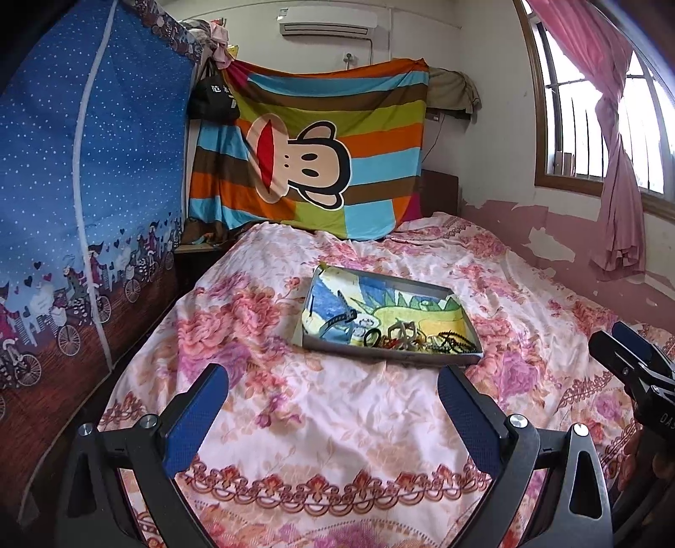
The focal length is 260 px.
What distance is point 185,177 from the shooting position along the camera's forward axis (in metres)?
1.17

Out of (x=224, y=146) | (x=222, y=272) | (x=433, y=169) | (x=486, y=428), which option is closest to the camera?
(x=486, y=428)

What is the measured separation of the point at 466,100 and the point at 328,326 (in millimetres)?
2174

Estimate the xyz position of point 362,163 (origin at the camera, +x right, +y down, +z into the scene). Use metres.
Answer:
(0.186, -0.834, 1.510)

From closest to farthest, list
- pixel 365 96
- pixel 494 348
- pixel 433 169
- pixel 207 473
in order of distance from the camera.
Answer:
pixel 207 473 → pixel 494 348 → pixel 365 96 → pixel 433 169

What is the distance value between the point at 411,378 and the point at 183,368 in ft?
1.18

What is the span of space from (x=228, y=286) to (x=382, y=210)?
3.651ft

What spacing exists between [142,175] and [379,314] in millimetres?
965

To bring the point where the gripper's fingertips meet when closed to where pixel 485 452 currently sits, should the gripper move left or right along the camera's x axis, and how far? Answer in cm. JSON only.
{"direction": "right", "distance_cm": 4.9}

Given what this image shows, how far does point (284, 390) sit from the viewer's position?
1.074 feet

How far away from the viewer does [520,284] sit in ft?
2.73

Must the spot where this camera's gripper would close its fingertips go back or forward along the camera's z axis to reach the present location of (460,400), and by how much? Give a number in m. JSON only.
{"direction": "back", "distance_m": 0.046}

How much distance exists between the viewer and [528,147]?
3.372 feet

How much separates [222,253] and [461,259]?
1.11 m

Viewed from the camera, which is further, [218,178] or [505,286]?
[218,178]

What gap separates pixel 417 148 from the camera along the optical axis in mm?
1471

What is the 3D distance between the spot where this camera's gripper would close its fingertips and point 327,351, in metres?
0.30

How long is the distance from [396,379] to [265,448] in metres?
0.23

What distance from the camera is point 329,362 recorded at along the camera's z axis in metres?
0.41

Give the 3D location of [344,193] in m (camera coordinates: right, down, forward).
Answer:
(0.064, -0.608, 1.488)

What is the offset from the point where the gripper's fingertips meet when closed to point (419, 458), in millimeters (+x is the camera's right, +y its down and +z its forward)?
(93, 141, 96)

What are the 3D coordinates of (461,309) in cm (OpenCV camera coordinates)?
(29.7, 3.5, 55.0)

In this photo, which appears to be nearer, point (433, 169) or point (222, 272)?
point (222, 272)

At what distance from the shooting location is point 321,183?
1474mm

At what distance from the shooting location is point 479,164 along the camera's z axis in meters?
1.59

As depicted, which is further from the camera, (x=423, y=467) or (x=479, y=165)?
(x=479, y=165)

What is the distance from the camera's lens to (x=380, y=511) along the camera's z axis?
6.74 inches
